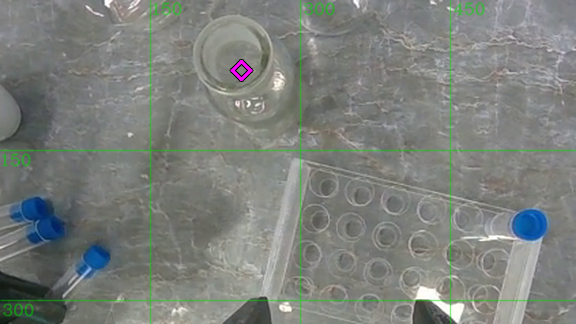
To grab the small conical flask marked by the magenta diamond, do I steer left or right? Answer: Left.
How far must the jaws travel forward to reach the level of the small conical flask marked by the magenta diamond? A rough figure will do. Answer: 13 cm.
